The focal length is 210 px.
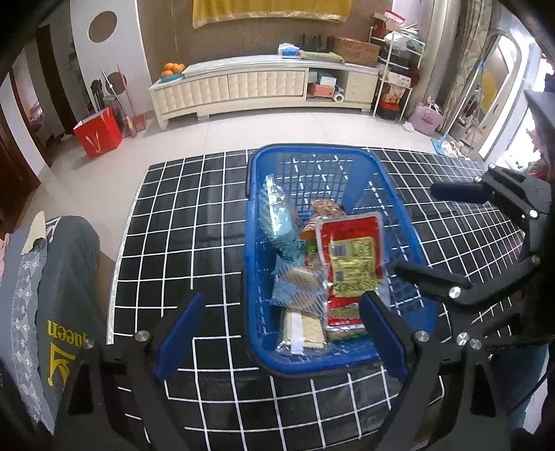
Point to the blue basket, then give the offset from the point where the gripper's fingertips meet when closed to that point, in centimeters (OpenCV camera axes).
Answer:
(255, 194), offset (-2.6, -7.5, 9.2)

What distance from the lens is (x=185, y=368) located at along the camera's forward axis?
22.8 cm

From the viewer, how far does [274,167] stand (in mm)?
287

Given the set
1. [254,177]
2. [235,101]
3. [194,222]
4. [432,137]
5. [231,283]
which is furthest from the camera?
[432,137]

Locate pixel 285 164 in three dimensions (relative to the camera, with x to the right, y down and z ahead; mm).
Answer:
(7, -96, 290)

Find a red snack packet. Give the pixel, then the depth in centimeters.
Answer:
(350, 264), 25.1 centimeters

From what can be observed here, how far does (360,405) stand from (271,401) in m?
0.12

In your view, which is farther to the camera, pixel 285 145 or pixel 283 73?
pixel 283 73

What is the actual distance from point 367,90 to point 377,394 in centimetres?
188.3

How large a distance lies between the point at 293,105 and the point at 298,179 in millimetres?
1424

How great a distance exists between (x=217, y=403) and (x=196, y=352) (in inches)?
3.11

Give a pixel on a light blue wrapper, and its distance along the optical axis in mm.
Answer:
[281, 226], 237 mm

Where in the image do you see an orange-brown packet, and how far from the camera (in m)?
[326,208], 0.310 m

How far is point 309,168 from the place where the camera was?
30.0 centimetres

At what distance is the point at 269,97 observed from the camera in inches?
52.73

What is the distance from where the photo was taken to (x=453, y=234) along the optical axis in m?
0.36

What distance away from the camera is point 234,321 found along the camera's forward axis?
0.27 metres

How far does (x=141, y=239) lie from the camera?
335 mm

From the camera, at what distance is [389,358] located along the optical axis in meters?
0.07

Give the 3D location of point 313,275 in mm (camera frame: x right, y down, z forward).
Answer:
(40, 51, 248)

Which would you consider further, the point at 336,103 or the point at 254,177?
the point at 336,103
